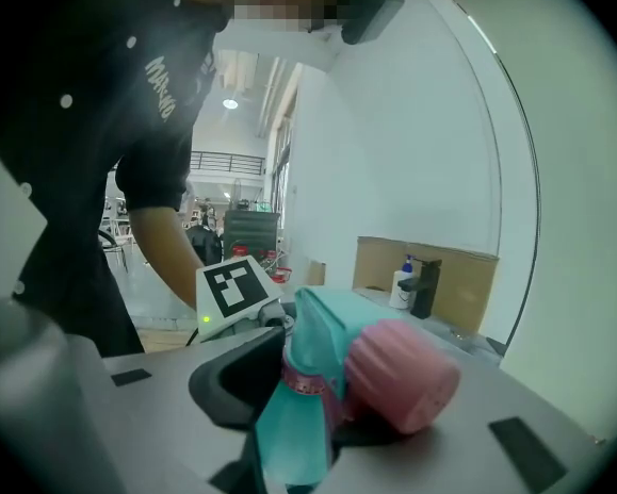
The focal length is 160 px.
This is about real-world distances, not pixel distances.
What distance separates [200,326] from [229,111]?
7.089 metres

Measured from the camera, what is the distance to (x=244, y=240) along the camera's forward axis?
1378 mm

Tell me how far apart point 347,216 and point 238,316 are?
2.934ft

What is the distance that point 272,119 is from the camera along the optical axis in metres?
4.541

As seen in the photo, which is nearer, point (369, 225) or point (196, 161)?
point (369, 225)

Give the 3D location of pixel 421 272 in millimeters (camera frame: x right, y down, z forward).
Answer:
(313, 70, 387)

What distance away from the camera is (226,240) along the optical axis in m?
1.309

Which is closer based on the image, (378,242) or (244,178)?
(378,242)

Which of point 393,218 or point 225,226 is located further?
point 225,226

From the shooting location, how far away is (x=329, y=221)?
1.146 m

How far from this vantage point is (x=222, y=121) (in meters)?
4.428

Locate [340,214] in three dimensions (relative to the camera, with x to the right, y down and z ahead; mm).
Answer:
(208, -212, 1017)

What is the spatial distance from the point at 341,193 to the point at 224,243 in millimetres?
1045

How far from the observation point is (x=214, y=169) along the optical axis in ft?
16.145

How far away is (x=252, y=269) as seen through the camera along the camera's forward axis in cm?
18.2

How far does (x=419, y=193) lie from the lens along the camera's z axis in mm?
509

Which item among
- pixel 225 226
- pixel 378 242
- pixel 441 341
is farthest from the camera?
pixel 225 226

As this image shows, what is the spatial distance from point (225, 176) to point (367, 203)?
5.955 metres

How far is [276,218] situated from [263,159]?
5.193 m

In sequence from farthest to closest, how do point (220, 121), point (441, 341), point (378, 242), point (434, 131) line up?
point (220, 121), point (378, 242), point (434, 131), point (441, 341)

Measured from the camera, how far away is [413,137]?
50.0cm

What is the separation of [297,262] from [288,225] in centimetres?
99.6

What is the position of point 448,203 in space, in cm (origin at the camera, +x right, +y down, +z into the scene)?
(45.1, -14.0, 40.9)
